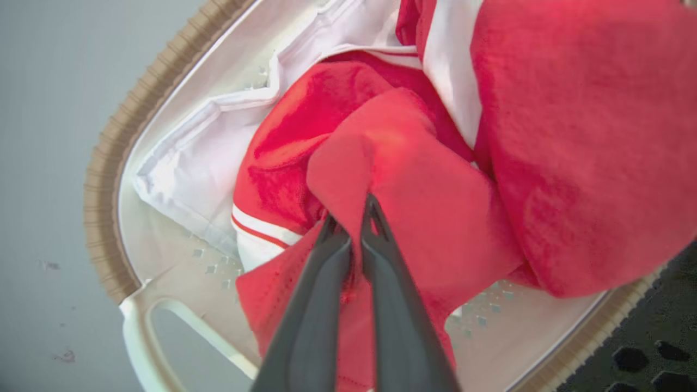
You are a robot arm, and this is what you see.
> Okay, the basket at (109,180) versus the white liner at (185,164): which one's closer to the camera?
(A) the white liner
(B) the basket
B
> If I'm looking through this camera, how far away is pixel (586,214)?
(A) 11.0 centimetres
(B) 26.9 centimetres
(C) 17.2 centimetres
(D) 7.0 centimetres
A
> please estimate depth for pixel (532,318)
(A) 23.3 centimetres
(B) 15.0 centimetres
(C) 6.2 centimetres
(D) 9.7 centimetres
B
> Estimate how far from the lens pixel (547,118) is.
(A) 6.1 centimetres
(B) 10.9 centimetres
B
